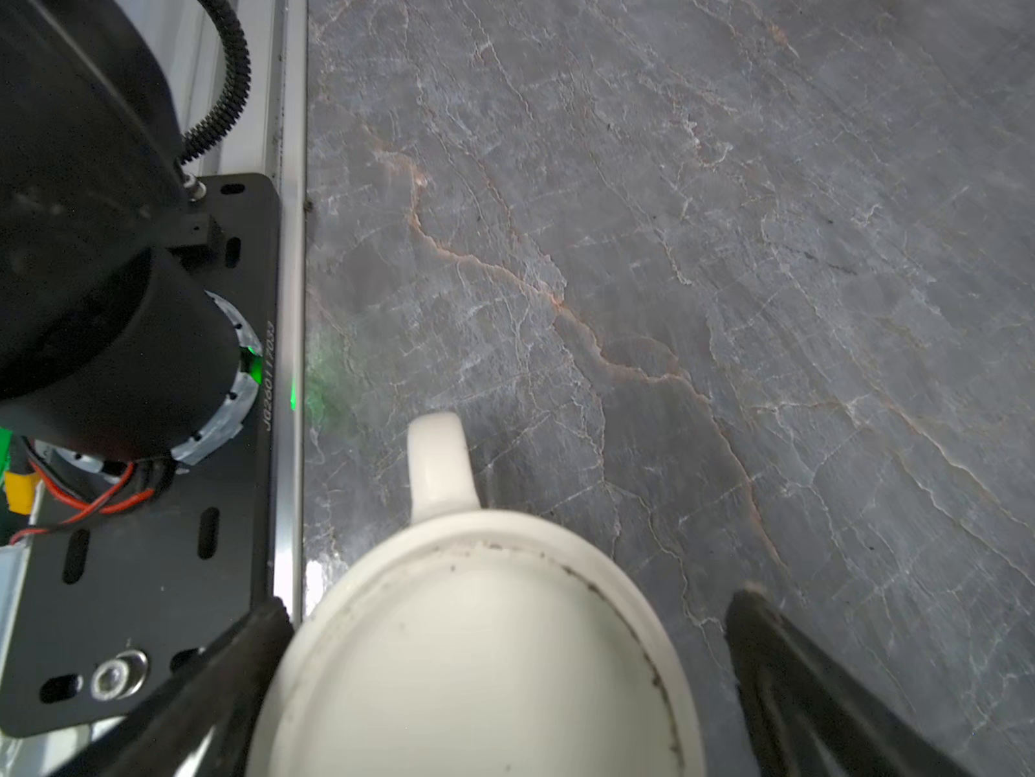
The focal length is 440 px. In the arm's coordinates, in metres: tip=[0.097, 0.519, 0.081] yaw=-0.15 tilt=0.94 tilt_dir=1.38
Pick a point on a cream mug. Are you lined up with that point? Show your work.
Cream mug: pixel (476, 672)
Where the gripper would land if lowered straight down: (503, 624)
Gap right in the image ≈ -0.006 m
Gap up in the image ≈ -0.007 m
Image right, in the arm's axes = (cos(yaw), sin(yaw)) = (cos(-0.15), sin(-0.15)) = (0.989, -0.149)
Image up, in the arm's axes = (-sin(yaw), cos(yaw)) = (0.149, 0.989)
Move = gap right × image right + gap up × image up = -0.006 × (0.989, -0.149) + (-0.007) × (0.149, 0.989) = (-0.007, -0.006) m
Target = tip + move = (0.097, 0.519) + (-0.007, -0.006) = (0.090, 0.513) m
Distance to move = √((-0.007)² + (-0.006)²) = 0.009 m
Lined up (within 0.02 m)? 0.009 < 0.02, so yes
